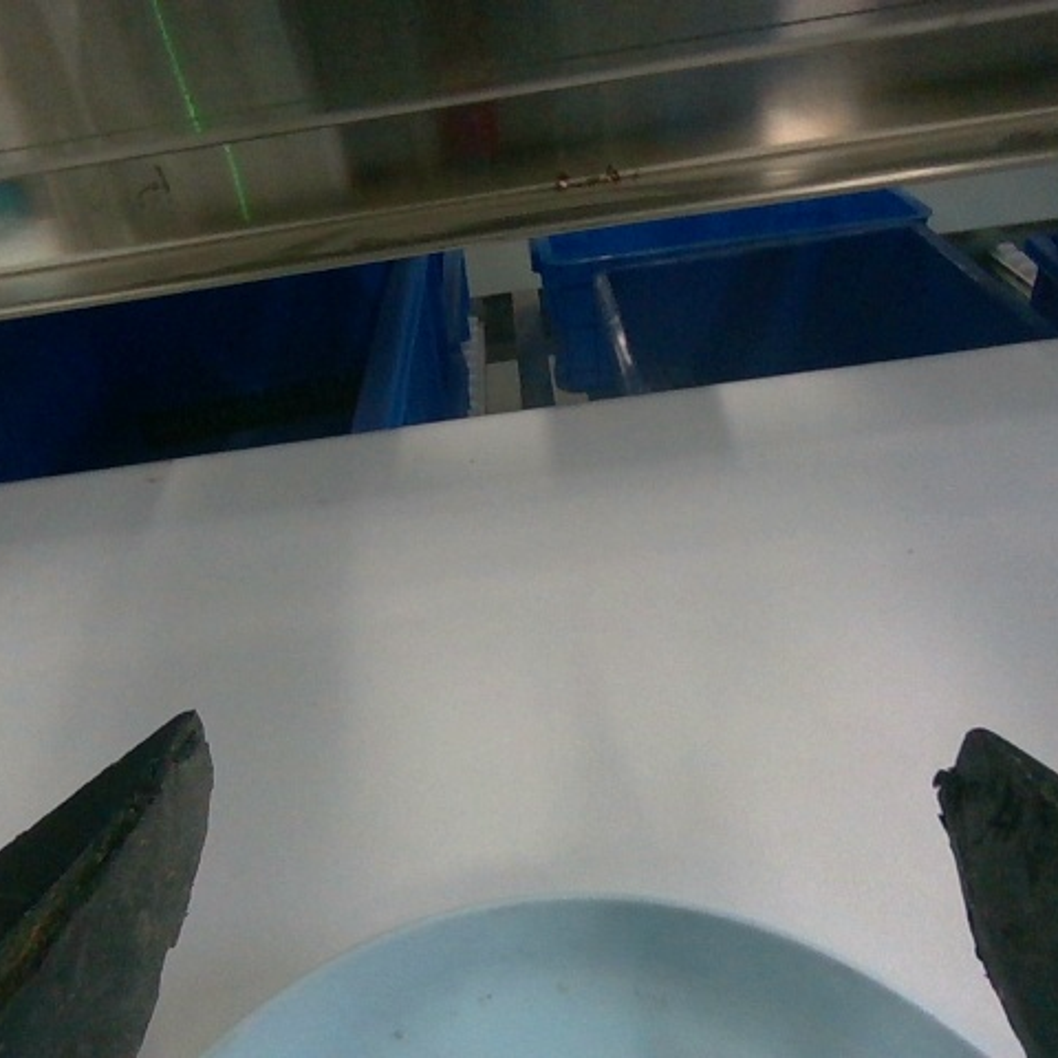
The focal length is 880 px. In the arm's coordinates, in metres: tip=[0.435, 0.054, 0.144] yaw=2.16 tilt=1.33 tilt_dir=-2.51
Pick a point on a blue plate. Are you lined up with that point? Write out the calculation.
Blue plate: pixel (591, 979)
Where the gripper would land if it went straight down: (613, 1012)
Error right in the image ≈ -0.003 m
Error up in the image ≈ 0.006 m
Image right, in the arm's axes = (cos(yaw), sin(yaw)) = (cos(2.16), sin(2.16)) = (-0.556, 0.831)
Image up, in the arm's axes = (-sin(yaw), cos(yaw)) = (-0.831, -0.556)
Move = error right × image right + error up × image up = -0.003 × (-0.556, 0.831) + 0.006 × (-0.831, -0.556) = (-0.003, -0.006) m
Target = tip + move = (0.435, 0.054) + (-0.003, -0.006) = (0.432, 0.048) m
Length of the move = √((-0.003)² + (-0.006)²) = 0.007 m
Lined up (within 0.02 m)? 0.007 < 0.02, so yes
